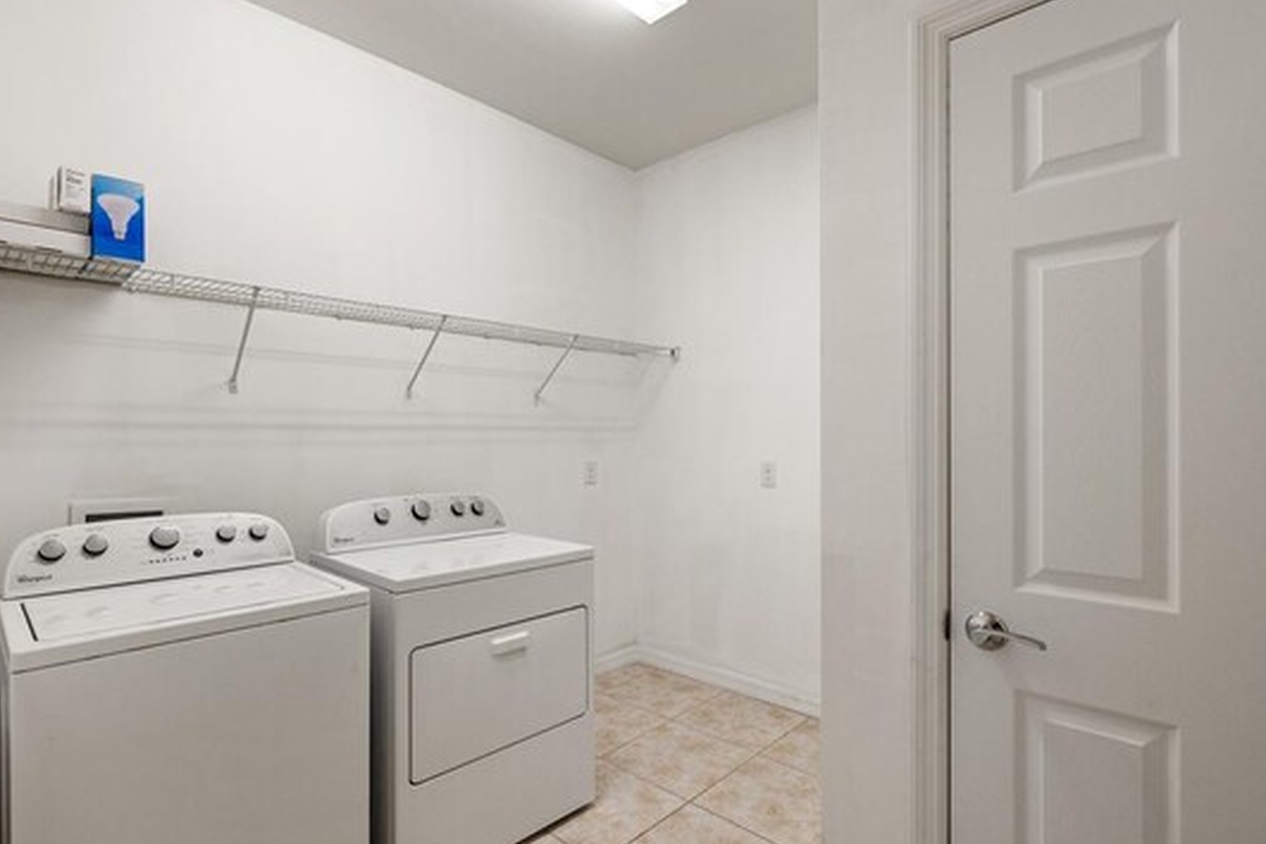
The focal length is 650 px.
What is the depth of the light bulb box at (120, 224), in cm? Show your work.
Edge pixels: (117, 177), (117, 260)
Physical size ≈ 20.7 cm
Size in pixels = 260 - 177 = 83 px
Distance from the camera = focal length * physical size / size in pixels = 650 * 20.7 / 83 = 162.1 cm
